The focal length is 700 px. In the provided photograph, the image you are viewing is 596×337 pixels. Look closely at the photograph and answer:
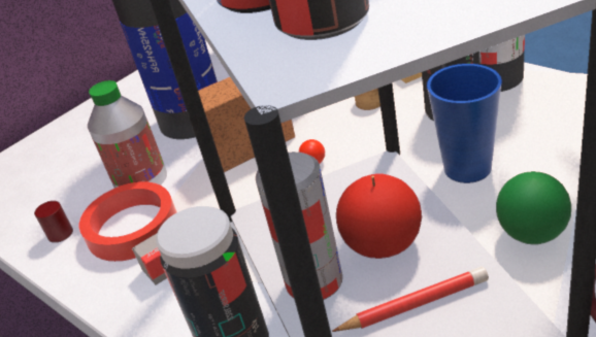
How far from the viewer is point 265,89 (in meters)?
0.340

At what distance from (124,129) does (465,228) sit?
0.371 meters

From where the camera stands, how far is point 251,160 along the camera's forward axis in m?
0.826

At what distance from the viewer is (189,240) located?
518 millimetres

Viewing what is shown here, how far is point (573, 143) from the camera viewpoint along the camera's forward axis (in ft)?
2.434

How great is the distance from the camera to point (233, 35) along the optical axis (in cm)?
39.3

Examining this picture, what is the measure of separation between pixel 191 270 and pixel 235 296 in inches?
1.79

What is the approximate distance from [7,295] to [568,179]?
31.05 inches

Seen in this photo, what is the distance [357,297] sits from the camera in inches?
24.37

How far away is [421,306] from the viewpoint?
59.7 cm

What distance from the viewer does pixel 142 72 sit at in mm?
844

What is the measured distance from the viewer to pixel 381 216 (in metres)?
0.604

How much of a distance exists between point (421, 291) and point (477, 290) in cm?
5.1

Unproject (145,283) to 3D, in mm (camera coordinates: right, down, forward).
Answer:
(-148, 113, 695)

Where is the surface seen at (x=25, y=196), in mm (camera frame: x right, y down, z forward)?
(-323, 33, 852)

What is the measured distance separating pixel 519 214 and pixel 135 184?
1.362 ft

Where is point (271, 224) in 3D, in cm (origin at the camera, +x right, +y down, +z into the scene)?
(-2.1, 4.5, 57.5)
